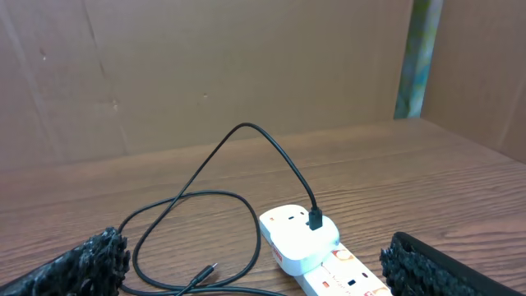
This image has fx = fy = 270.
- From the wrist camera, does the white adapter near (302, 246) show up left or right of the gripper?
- Right.
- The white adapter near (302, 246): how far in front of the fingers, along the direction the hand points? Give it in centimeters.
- 12.9 cm.
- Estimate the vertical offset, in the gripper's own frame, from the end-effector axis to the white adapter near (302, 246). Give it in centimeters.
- Down 12.9 cm.
